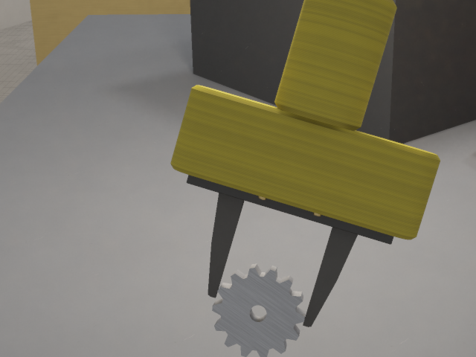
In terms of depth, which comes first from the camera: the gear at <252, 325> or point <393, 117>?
the gear at <252, 325>

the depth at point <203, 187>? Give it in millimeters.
539 mm

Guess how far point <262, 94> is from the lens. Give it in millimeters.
1191 mm

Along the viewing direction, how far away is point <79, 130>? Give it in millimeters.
1104 mm

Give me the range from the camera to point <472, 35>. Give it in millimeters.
1050 mm

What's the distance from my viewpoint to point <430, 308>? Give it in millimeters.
702 mm

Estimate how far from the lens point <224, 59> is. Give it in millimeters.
1244 mm

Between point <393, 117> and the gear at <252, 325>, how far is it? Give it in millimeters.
519 mm

